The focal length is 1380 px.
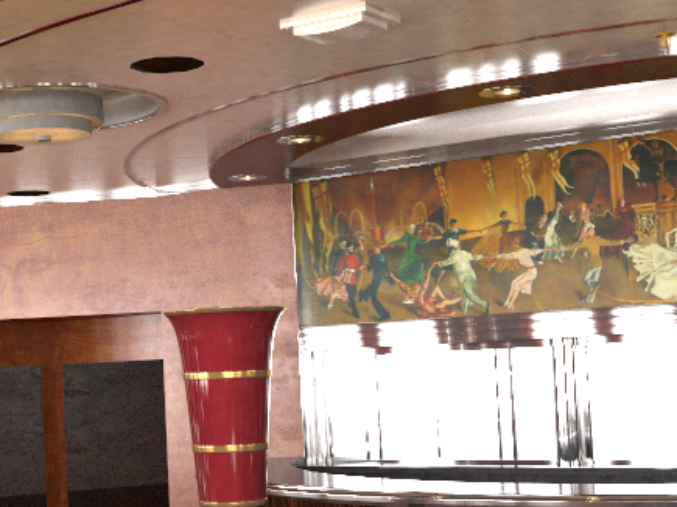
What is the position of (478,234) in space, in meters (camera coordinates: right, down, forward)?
(1.16, -0.16, 11.82)

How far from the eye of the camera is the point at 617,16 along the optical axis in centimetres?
753

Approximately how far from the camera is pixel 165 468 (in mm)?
23938

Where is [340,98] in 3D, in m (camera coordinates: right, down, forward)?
(0.00, -1.02, 9.23)

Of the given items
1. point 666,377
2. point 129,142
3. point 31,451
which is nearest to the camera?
point 129,142

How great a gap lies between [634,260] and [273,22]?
497 centimetres

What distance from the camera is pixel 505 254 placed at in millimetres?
11694

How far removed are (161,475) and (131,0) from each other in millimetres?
18242

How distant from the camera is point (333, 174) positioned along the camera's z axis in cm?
1246

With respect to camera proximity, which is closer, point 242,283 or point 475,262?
point 475,262

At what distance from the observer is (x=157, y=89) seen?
8555mm

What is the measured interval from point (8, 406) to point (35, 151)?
12813mm

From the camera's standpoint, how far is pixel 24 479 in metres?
22.5

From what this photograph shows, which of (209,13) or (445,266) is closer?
(209,13)

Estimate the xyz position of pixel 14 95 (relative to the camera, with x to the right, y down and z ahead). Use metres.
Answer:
(-2.04, -1.00, 8.59)

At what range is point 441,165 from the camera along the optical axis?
1202cm

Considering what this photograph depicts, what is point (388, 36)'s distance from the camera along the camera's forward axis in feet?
25.0

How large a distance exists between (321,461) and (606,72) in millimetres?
5322

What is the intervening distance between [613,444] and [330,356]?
2.69 metres

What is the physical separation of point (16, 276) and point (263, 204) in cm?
256

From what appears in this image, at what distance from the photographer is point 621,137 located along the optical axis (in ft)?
36.8

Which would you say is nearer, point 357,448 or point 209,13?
point 209,13

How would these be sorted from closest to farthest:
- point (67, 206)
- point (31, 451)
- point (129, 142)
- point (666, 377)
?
point (129, 142) < point (666, 377) < point (67, 206) < point (31, 451)
